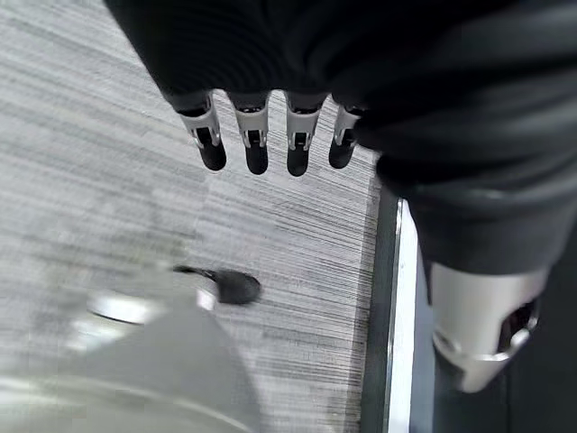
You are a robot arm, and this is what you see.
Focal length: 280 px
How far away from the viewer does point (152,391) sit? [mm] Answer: Roughly 152 mm.
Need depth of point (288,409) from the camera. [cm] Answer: Roughly 60.2 cm.
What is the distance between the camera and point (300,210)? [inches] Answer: Roughly 27.5 in.
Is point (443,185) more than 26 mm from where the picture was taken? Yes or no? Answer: Yes.
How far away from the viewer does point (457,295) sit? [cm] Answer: Roughly 6.4 cm.
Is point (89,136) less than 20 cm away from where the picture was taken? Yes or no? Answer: No.
